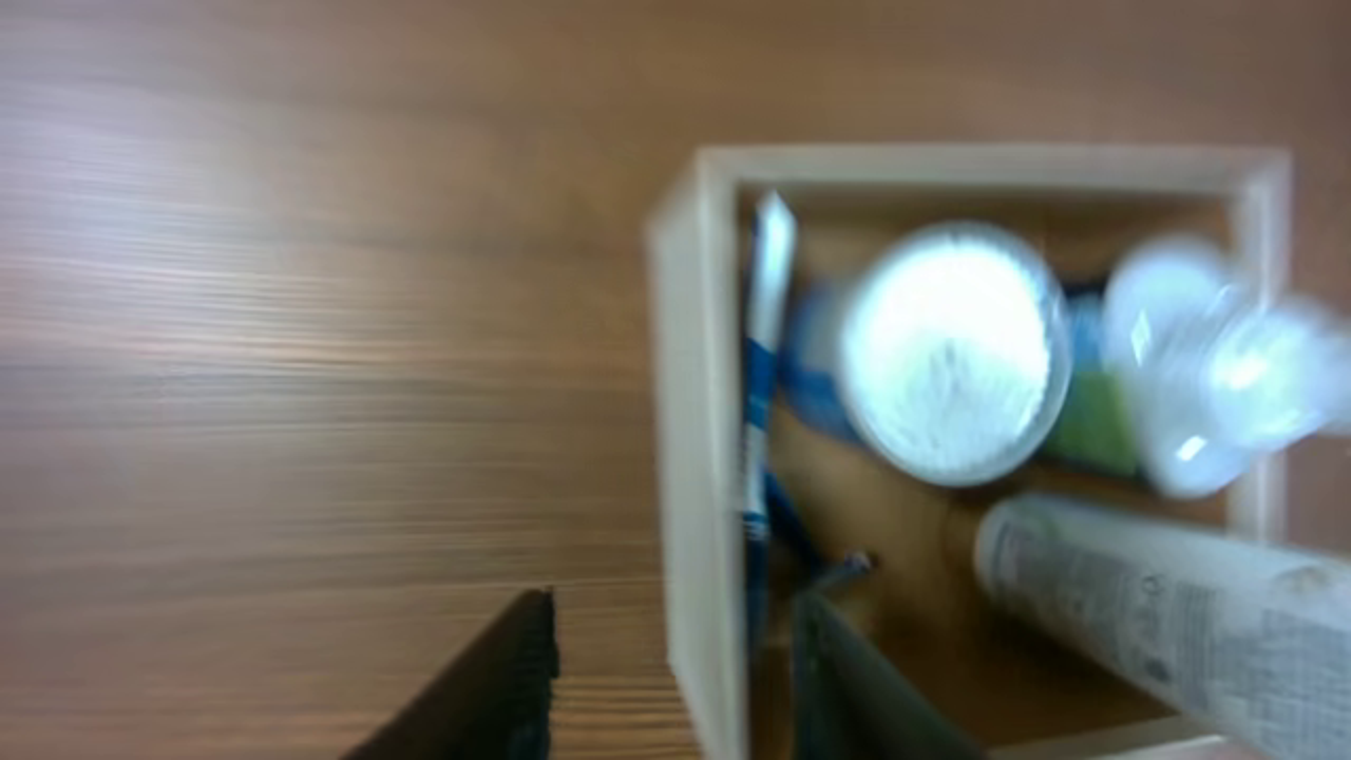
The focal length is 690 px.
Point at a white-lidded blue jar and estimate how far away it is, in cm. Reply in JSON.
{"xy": [925, 347], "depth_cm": 22.0}
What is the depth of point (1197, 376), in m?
0.200
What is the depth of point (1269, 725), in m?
0.175
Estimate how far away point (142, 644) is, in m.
0.255
